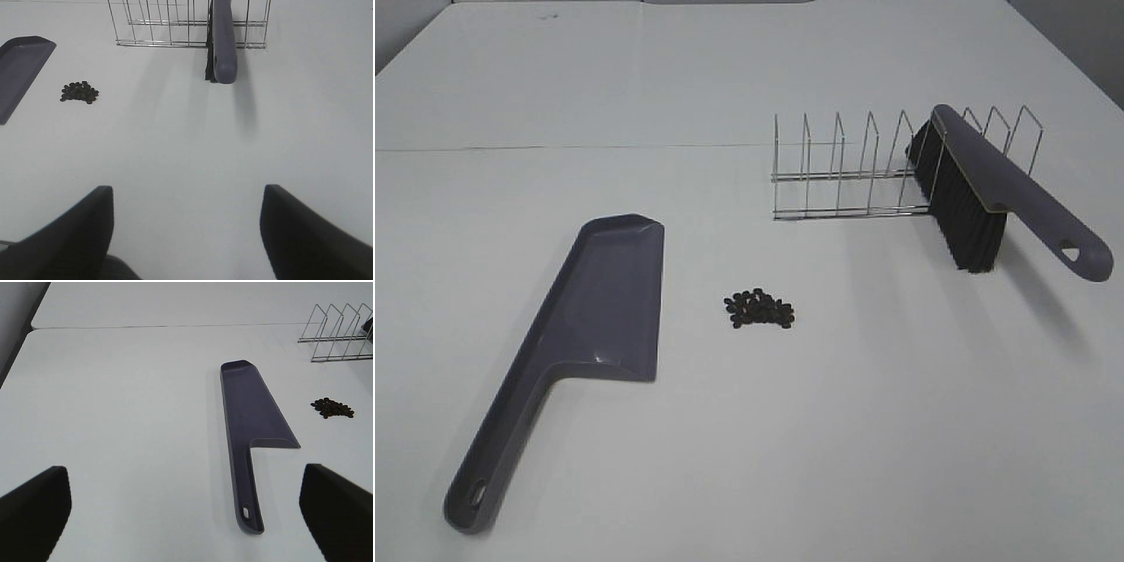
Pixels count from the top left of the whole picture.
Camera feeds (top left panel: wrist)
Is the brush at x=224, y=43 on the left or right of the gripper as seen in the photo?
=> right
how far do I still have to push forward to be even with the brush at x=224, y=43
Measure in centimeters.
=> 26.0
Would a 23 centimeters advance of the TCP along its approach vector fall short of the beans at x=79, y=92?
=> yes
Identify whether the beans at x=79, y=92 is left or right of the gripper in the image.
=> left
